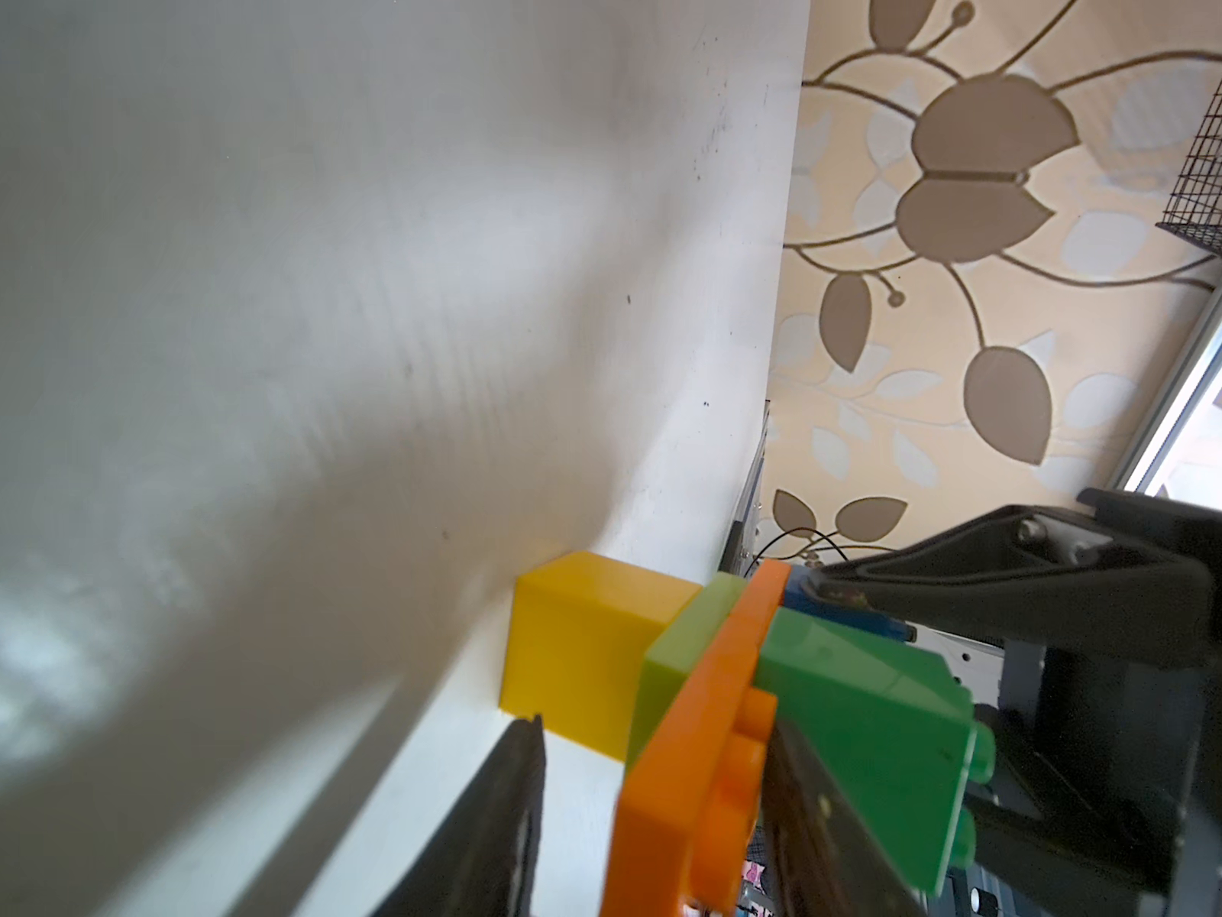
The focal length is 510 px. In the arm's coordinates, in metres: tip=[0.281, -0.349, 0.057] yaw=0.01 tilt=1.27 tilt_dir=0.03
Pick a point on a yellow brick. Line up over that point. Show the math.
Yellow brick: pixel (581, 652)
Where the gripper would land: (629, 738)
Error right in the picture ≈ 0.017 m, ignoring height (the point only appears left of the landing spot because of the viewpoint)
Error up in the picture ≈ -0.001 m
Picture right, in the arm's axes = (cos(yaw), sin(yaw)) = (cos(0.01), sin(0.01)) = (1.000, 0.010)
Picture up, in the arm's axes = (-sin(yaw), cos(yaw)) = (-0.010, 1.000)
Move = error right · picture right + error up · picture up = 0.017 · (1.000, 0.010) + (-0.001) · (-0.010, 1.000) = (0.017, -0.001) m
New position = tip + move = (0.281, -0.349) + (0.017, -0.001) = (0.298, -0.350) m
Distance to move = √(0.017² + (-0.001)²) = 0.017 m
Lined up before moving (within 0.02 m)? 0.017 < 0.02, so yes
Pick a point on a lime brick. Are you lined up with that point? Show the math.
Lime brick: pixel (684, 634)
Where the gripper would land: (629, 738)
Error right in the picture ≈ 0.020 m
Error up in the picture ≈ 0.007 m
Picture right, in the arm's axes = (cos(yaw), sin(yaw)) = (cos(0.01), sin(0.01)) = (1.000, 0.010)
Picture up, in the arm's axes = (-sin(yaw), cos(yaw)) = (-0.010, 1.000)
Move = error right · picture right + error up · picture up = 0.020 · (1.000, 0.010) + 0.007 · (-0.010, 1.000) = (0.020, 0.007) m
New position = tip + move = (0.281, -0.349) + (0.020, 0.007) = (0.301, -0.342) m
Distance to move = √(0.020² + 0.007²) = 0.021 m
Lined up (within 0.02 m)? 0.021 ≥ 0.02, so no
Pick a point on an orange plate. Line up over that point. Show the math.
Orange plate: pixel (675, 793)
Where the gripper would land: (629, 738)
Error right in the picture ≈ -0.018 m, ignoring height (the point only appears right of the landing spot because of the viewpoint)
Error up in the picture ≈ 0.018 m, ignoring height (the point only appears below the landing spot because of the viewpoint)
Picture right, in the arm's axes = (cos(yaw), sin(yaw)) = (cos(0.01), sin(0.01)) = (1.000, 0.010)
Picture up, in the arm's axes = (-sin(yaw), cos(yaw)) = (-0.010, 1.000)
Move = error right · picture right + error up · picture up = -0.018 · (1.000, 0.010) + 0.018 · (-0.010, 1.000) = (-0.018, 0.018) m
New position = tip + move = (0.281, -0.349) + (-0.018, 0.018) = (0.263, -0.331) m
Distance to move = √((-0.018)² + 0.018²) = 0.025 m
Lined up before moving (within 0.02 m)? 0.025 ≥ 0.02, so no
